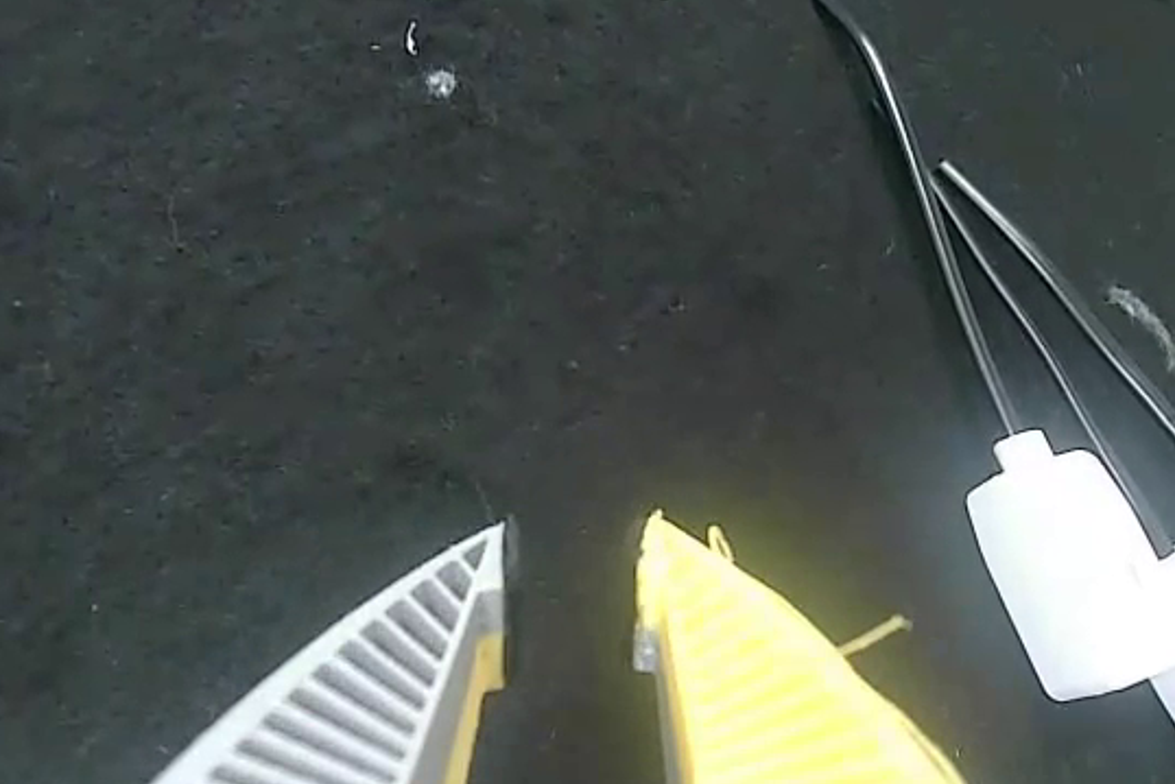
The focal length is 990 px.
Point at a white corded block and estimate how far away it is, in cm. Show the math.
Pixel: (1066, 551)
Opposite edges: (1013, 437), (1128, 685)
Apparent size = √((1128 - 1013)² + (685 - 437)²) = 273 px
True size ≈ 5.3 cm
Depth = focal length · true size / apparent size = 990 · 5.3 / 273 = 19.2 cm
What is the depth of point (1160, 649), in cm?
20.0
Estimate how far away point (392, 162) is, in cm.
20.0
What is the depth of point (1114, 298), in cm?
25.8
